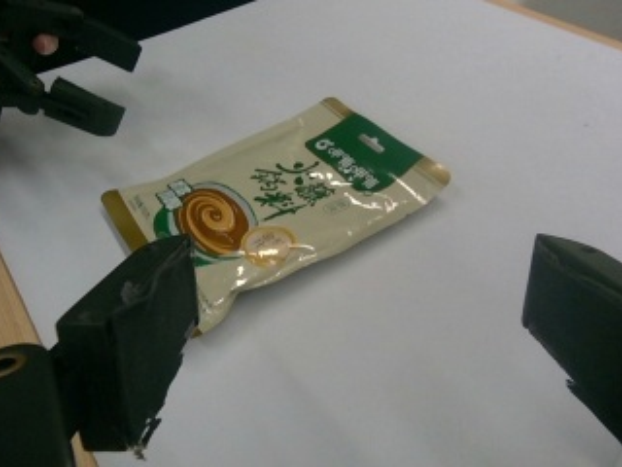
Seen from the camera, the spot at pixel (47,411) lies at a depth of 2.1 in.
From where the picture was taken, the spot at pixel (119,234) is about 10.2 in away.
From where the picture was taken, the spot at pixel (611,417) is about 2.8 in away.
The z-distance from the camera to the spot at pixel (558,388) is 7.7 in.
